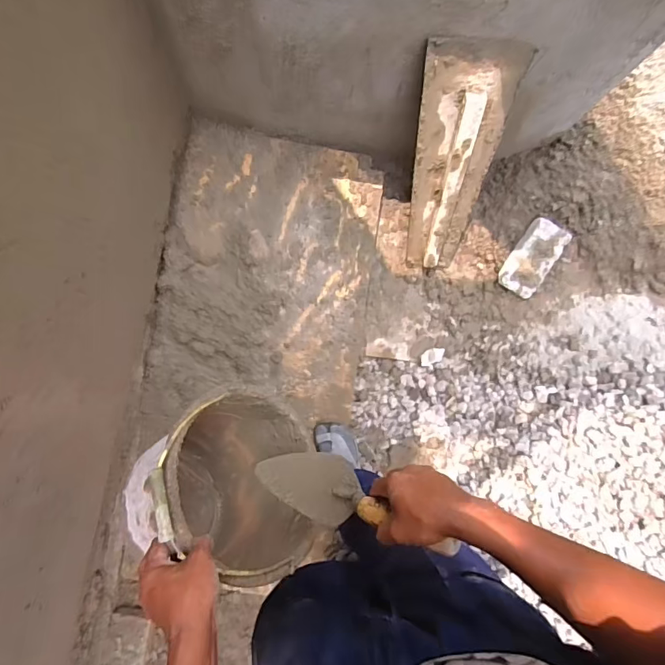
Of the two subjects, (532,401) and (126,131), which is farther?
(532,401)

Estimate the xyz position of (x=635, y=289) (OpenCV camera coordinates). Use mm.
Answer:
(785, -111, 1165)

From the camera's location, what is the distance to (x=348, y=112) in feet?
3.564

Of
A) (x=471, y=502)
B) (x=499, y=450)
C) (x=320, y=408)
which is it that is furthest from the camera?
(x=320, y=408)

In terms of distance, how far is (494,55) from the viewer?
0.822 metres

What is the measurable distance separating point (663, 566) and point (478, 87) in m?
0.973

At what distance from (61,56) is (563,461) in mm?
1188

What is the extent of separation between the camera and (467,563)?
0.535 m

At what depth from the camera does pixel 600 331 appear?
1.106m

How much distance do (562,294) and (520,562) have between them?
0.985 m

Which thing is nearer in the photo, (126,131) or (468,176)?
(126,131)

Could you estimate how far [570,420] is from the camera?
41.50 inches

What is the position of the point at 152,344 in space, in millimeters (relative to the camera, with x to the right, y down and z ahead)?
(-464, 32, 1162)

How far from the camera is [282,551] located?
0.670 metres

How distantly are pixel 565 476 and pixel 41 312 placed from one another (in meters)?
1.067

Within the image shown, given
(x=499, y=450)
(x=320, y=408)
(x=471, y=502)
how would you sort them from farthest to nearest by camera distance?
1. (x=320, y=408)
2. (x=499, y=450)
3. (x=471, y=502)

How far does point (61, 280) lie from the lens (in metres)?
0.705

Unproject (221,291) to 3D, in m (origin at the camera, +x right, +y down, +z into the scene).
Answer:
(-0.292, -0.108, 1.185)

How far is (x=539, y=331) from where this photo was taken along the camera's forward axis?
1175mm

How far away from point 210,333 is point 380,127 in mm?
677

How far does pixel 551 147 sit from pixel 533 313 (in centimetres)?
41.0

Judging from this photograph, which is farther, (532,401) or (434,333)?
(434,333)

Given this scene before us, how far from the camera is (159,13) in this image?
837mm
